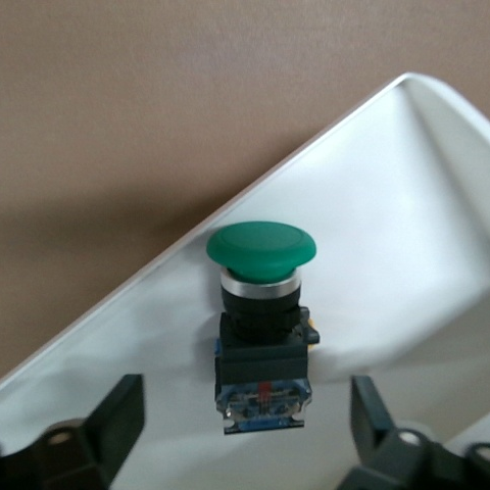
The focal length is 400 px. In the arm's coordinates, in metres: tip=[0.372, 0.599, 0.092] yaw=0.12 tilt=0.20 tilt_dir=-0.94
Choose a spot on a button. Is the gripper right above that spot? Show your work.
Button: at (260, 322)
Where the gripper would land: (251, 381)
Gap right in the image ≈ 0.005 m
Gap up in the image ≈ 0.027 m
Image right, in the arm's axes = (cos(yaw), sin(yaw)) = (cos(0.12), sin(0.12)) = (0.993, 0.120)
Image up, in the arm's axes = (-sin(yaw), cos(yaw)) = (-0.120, 0.993)
Move = gap right × image right + gap up × image up = 0.005 × (0.993, 0.120) + 0.027 × (-0.120, 0.993) = (0.002, 0.027) m
Goal = tip + move = (0.372, 0.599) + (0.002, 0.027) = (0.374, 0.626) m
Length of the move = √(0.002² + 0.027²) = 0.027 m
Lined up (within 0.02 m)? 0.027 ≥ 0.02, so no
